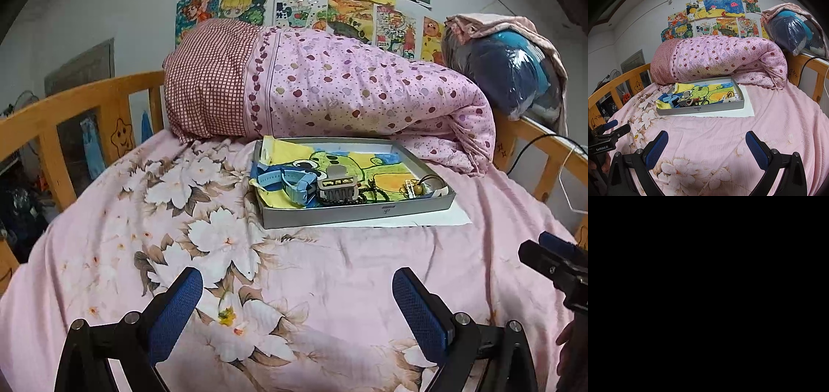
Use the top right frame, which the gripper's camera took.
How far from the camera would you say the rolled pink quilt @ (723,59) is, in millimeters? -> About 407 millimeters from the camera.
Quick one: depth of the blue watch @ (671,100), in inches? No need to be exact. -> Looks like 14 inches.
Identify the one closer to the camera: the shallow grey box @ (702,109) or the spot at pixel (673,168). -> The spot at pixel (673,168) sits closer.
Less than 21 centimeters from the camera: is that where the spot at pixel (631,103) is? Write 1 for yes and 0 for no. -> 0
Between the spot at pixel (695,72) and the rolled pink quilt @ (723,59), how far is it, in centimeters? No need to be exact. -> Approximately 18 centimeters.
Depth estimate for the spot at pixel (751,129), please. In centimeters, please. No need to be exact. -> Around 23 centimeters.
